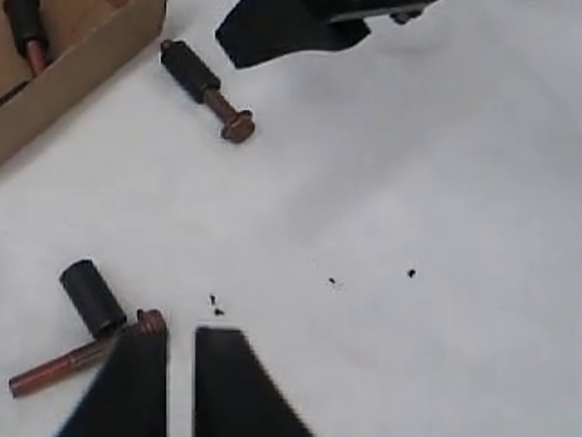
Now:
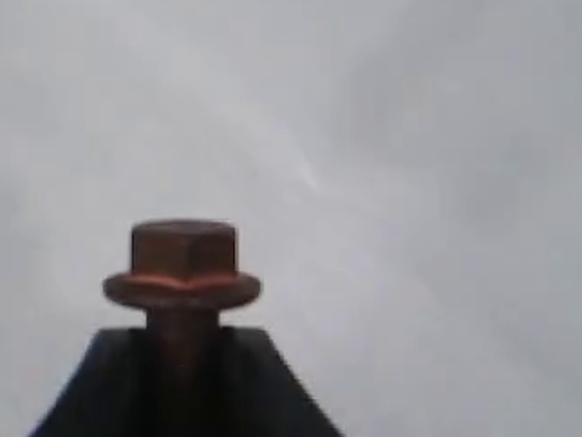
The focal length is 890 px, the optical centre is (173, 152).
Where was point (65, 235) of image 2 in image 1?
[305, 106]
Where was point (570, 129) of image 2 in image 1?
out of view
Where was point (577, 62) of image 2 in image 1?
out of view
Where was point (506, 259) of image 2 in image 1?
[574, 146]
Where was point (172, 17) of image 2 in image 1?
out of view
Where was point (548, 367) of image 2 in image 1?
out of view
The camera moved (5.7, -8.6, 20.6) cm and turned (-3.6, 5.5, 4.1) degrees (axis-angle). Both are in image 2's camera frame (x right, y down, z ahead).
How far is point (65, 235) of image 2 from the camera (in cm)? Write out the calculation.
In image 1: (305, 106)
Lens distortion: small
Without the rotation = (305, 106) rotated by (3.6, -5.5, -4.1) degrees = (214, 44)
Disparity in y = 44 − 235 = -191 px
Pixels from centre = 44 − 152 = -108 px
Depth = (focal length × move down − pixels from centre × move ahead) ÷ disparity = (890 × (-8.6) − (-108) × 20.6) ÷ (-191) = (-7654 − (-2224.8)) ÷ (-191) = -5429.2 ÷ (-191) = 28.4 cm
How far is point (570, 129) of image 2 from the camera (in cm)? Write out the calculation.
In image 1: out of view, so can't triangulate
Depth by eye ≈ 33.9 cm
